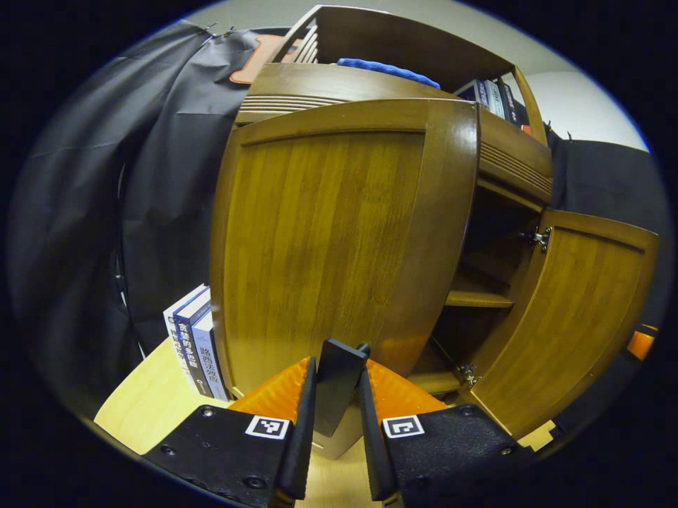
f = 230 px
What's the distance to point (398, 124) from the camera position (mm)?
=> roughly 114 mm
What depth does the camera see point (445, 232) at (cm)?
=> roughly 11.4 cm
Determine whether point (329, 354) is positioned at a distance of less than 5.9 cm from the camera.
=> no
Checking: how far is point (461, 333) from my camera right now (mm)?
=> roughly 492 mm
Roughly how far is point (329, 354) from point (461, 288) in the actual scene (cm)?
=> roughly 35.0 cm
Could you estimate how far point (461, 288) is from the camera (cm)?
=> roughly 38.3 cm
